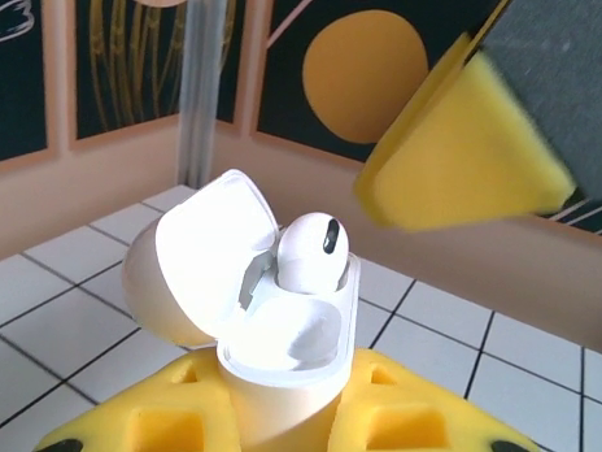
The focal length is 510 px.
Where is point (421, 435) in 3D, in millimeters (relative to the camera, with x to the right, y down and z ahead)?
(16, 29, 73)

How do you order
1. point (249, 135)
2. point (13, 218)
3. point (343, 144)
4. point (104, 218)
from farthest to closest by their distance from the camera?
1. point (249, 135)
2. point (343, 144)
3. point (104, 218)
4. point (13, 218)

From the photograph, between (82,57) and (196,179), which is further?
(196,179)

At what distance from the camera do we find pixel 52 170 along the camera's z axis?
24.00 inches

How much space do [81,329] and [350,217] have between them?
1.371 feet

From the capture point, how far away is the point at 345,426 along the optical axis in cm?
6.8

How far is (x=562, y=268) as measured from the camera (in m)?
0.67

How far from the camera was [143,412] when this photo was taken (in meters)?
0.07

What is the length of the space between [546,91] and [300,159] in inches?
27.06

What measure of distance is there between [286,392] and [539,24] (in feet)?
0.27

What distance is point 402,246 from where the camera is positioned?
752 mm

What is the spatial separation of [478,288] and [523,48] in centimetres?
66.5

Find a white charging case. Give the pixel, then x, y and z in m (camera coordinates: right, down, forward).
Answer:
[287,331], at (-0.003, 0.018, 0.091)

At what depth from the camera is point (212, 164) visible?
2.805ft

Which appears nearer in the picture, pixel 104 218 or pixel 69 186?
pixel 69 186

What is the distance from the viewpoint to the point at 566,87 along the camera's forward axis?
0.324 feet

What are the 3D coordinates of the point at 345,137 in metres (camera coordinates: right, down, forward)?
(0.063, -0.128, 0.737)

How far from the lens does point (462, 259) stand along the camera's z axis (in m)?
0.72
